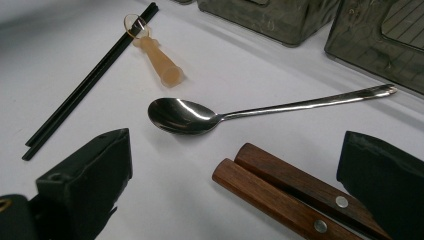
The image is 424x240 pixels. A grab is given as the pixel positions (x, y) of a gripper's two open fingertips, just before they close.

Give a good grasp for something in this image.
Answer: [[184, 151], [187, 97]]

